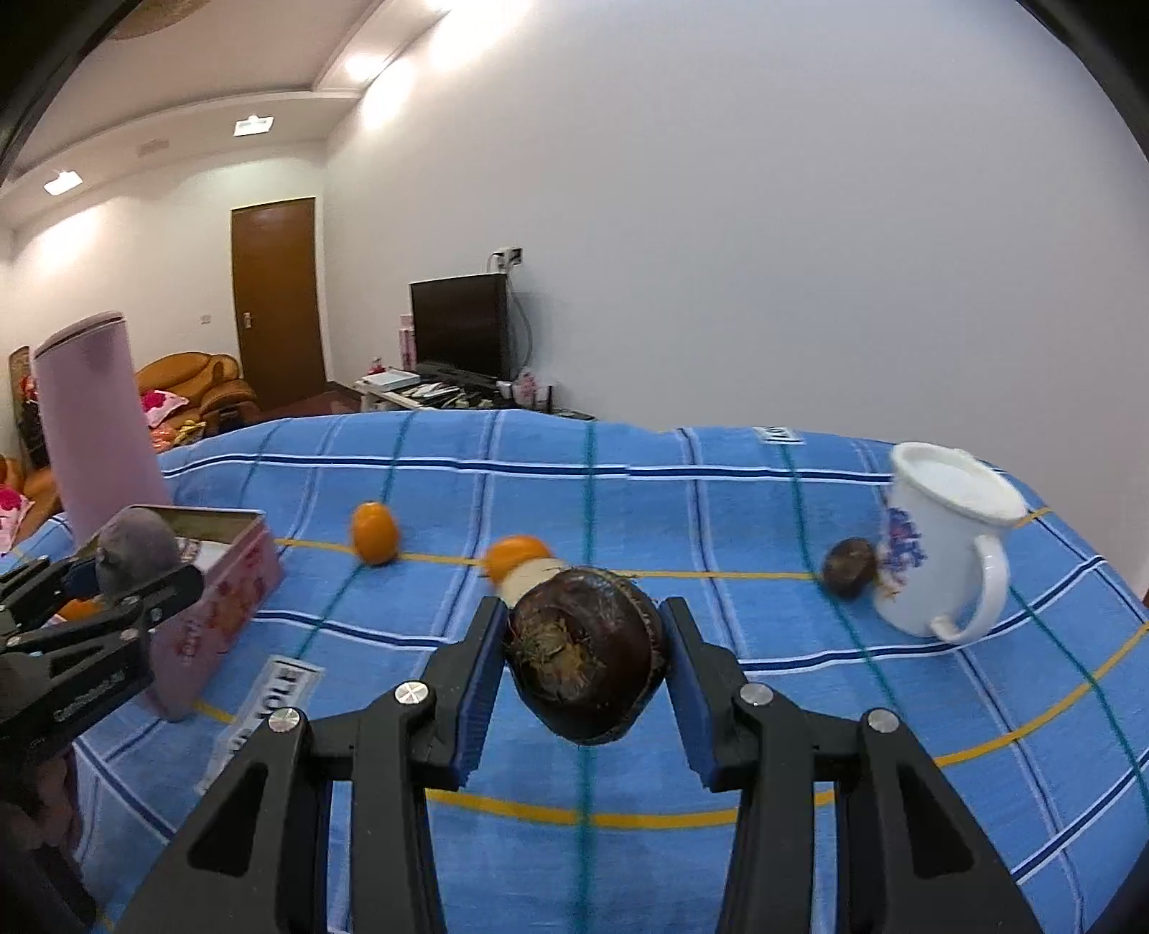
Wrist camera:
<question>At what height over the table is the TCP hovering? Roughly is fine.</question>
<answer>8 centimeters</answer>
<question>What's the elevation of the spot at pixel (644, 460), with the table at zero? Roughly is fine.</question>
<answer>5 centimeters</answer>
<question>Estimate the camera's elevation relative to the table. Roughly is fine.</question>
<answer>17 centimeters</answer>
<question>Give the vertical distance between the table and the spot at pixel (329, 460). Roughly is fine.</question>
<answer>4 centimeters</answer>
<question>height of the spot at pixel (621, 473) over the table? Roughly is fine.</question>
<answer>4 centimeters</answer>
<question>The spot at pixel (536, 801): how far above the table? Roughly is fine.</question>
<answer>0 centimeters</answer>
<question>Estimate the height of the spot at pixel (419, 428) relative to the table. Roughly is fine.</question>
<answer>6 centimeters</answer>
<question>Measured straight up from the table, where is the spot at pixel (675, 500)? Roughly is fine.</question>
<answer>3 centimeters</answer>
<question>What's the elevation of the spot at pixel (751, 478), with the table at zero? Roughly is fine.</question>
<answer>4 centimeters</answer>
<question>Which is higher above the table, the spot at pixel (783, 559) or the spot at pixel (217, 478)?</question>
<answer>The spot at pixel (217, 478)</answer>
